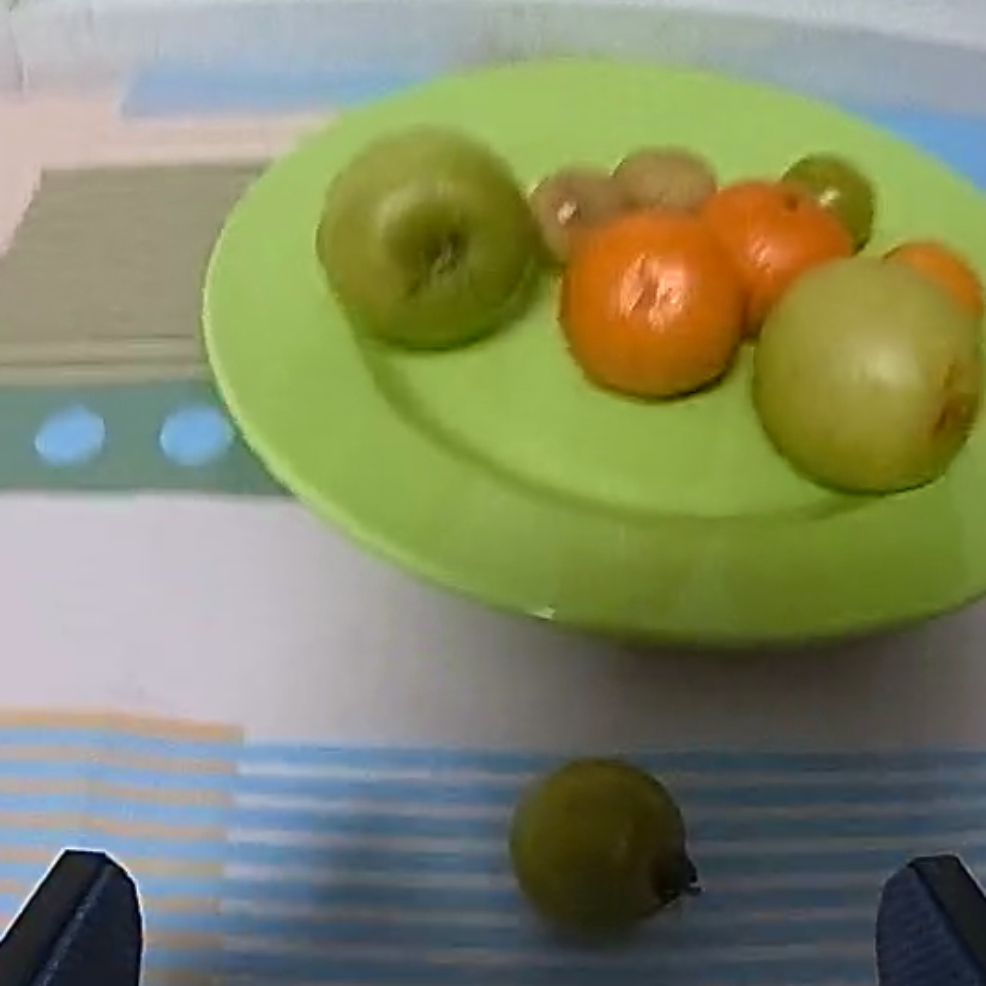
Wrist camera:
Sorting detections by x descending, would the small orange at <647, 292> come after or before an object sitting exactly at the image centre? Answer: Before.
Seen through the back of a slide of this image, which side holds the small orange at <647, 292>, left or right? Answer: Left.
